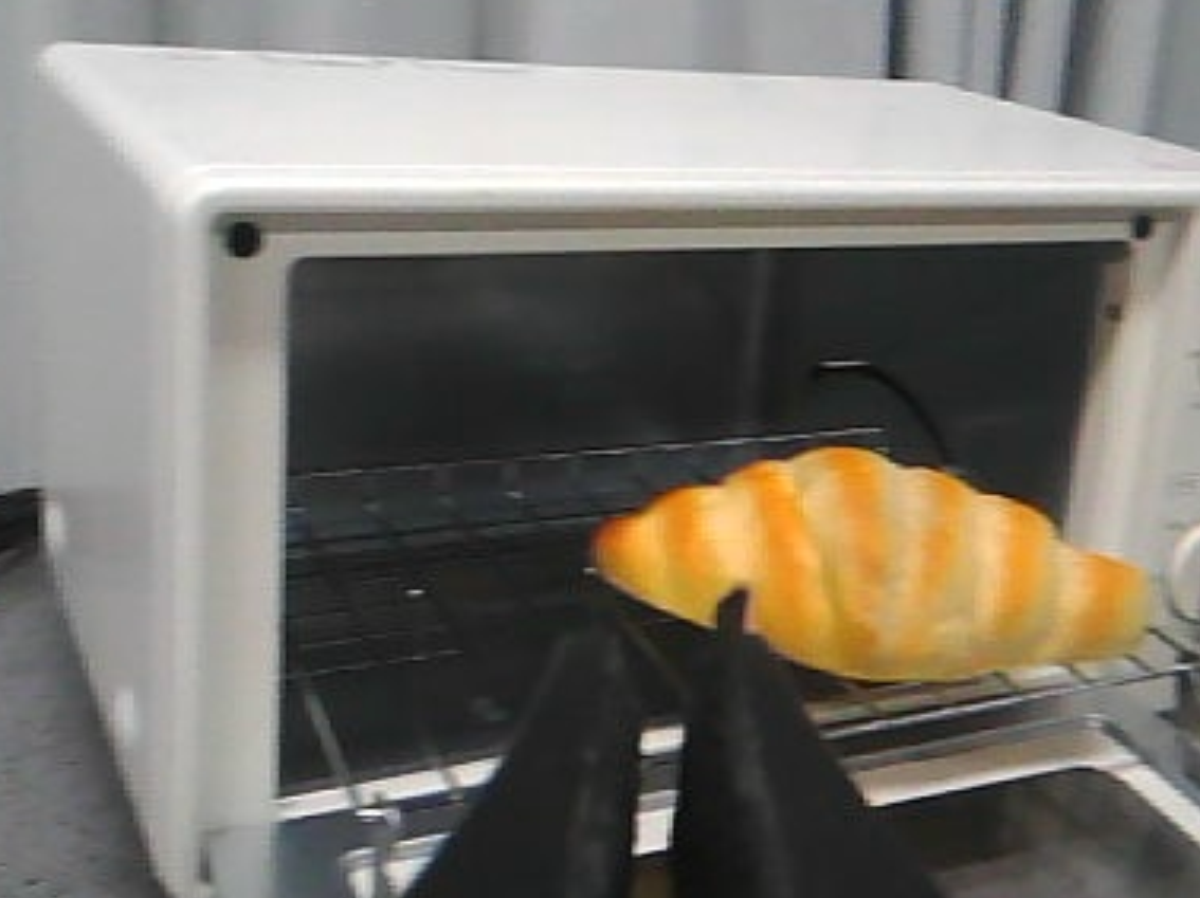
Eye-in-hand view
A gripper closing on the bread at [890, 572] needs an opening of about 5.7 cm.
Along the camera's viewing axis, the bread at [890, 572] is 39.9 cm out.
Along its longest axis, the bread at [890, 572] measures 13.9 cm.
